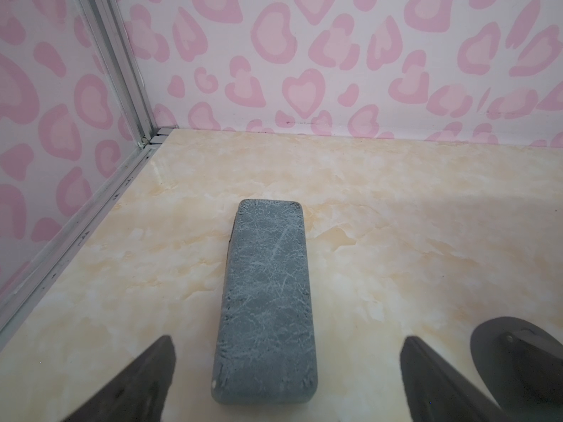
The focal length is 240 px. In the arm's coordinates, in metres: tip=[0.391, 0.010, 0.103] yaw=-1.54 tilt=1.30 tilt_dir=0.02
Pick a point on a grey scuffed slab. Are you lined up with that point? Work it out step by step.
Grey scuffed slab: pixel (266, 362)
Spot straight below the gripper: (281, 398)
Error right in the image ≈ -0.010 m
Error up in the image ≈ 0.016 m
Image right, in the arm's axes = (cos(yaw), sin(yaw)) = (cos(-1.54), sin(-1.54)) = (0.031, -1.000)
Image up, in the arm's axes = (-sin(yaw), cos(yaw)) = (1.000, 0.031)
Move = error right × image right + error up × image up = -0.010 × (0.031, -1.000) + 0.016 × (1.000, 0.031) = (0.016, 0.010) m
Target = tip + move = (0.391, 0.010) + (0.016, 0.010) = (0.407, 0.020) m
Distance to move = √(0.016² + 0.010²) = 0.019 m
Lined up (within 0.02 m)? 0.019 < 0.02, so yes
